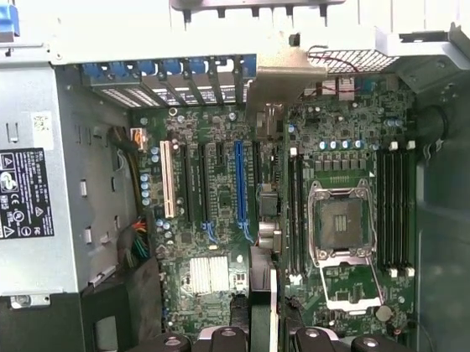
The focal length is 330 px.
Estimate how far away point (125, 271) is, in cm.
30.4
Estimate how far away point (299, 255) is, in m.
0.393
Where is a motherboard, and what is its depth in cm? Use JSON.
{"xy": [216, 179], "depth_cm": 38.3}
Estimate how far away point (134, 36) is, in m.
0.221
